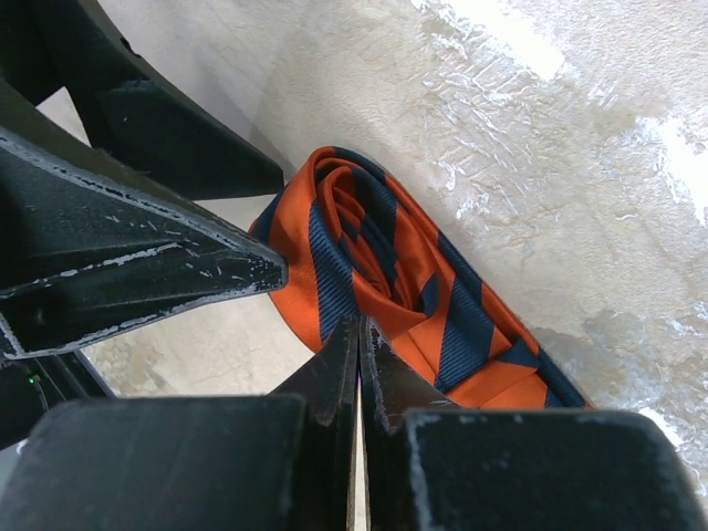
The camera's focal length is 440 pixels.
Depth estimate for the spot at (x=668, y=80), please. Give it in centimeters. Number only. 13.6
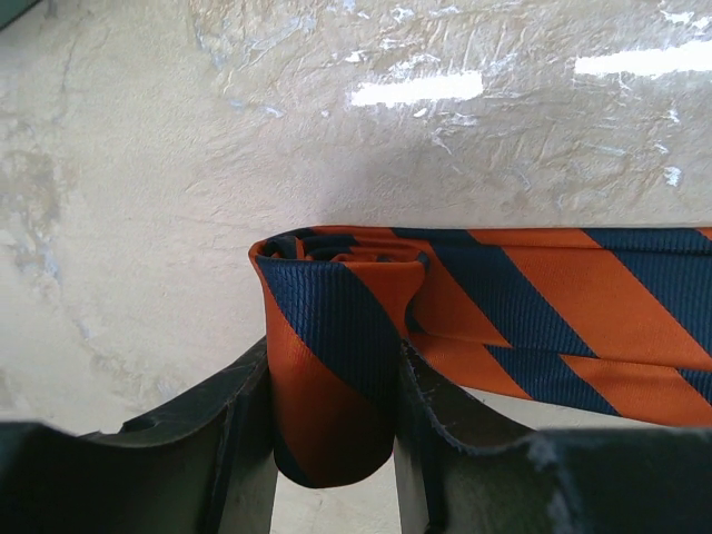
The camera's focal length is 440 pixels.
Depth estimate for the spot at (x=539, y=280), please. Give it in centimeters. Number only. 13.6
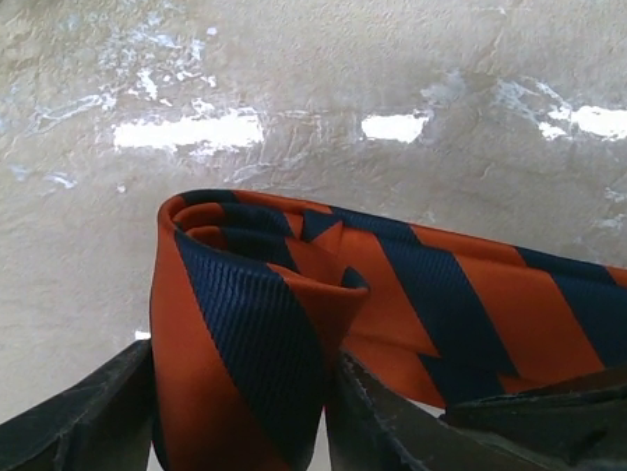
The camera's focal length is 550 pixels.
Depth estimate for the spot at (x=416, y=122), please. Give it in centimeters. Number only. 18.1
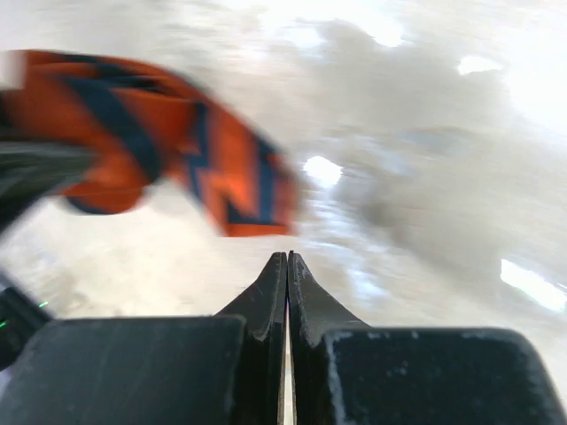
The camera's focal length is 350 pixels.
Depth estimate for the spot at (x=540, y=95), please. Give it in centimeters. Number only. 13.9
